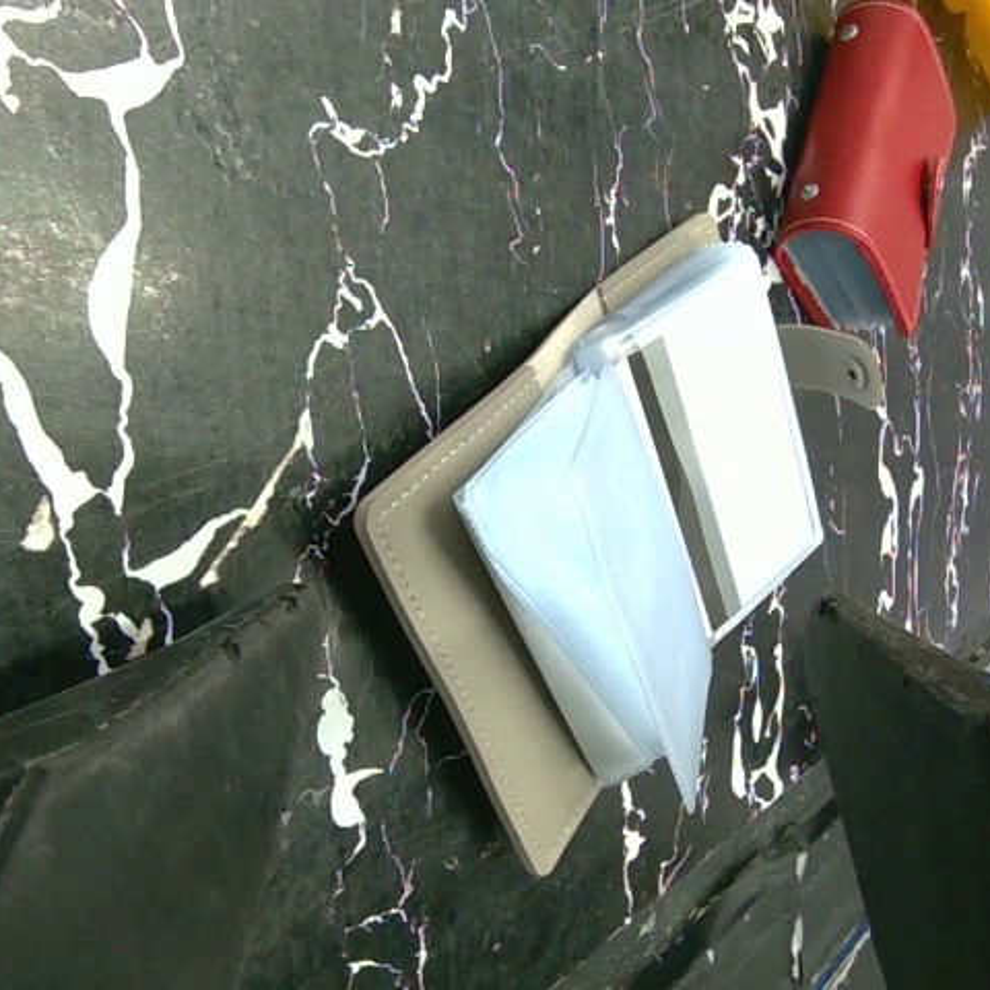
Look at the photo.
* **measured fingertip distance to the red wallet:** 21.3 centimetres
